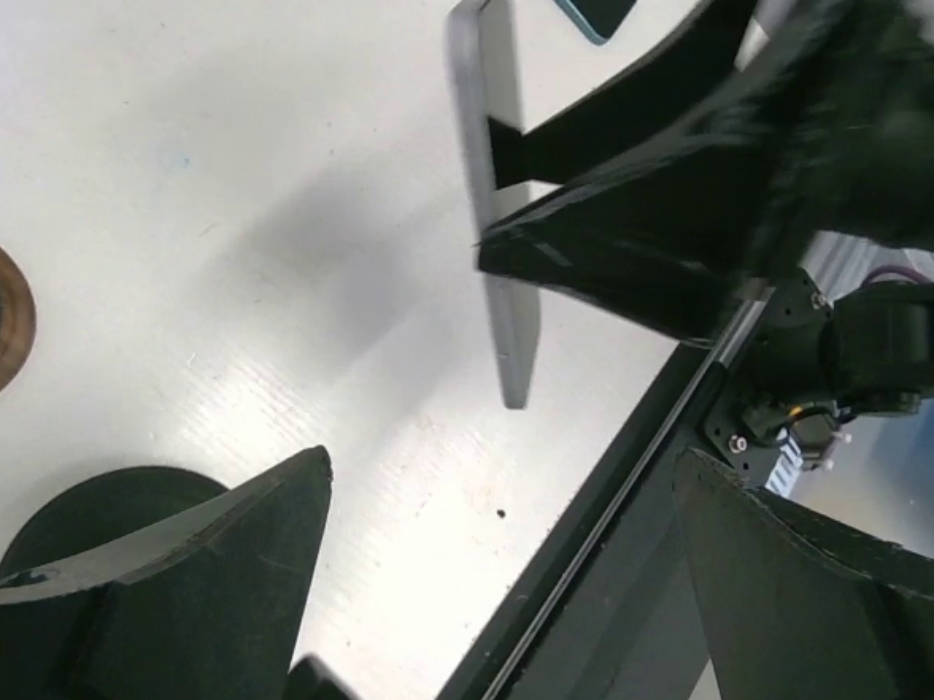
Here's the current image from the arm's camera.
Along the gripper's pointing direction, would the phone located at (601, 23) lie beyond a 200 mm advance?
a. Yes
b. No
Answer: a
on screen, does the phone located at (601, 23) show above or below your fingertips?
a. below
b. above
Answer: b
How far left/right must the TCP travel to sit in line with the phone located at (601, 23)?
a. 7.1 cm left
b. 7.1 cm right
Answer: b
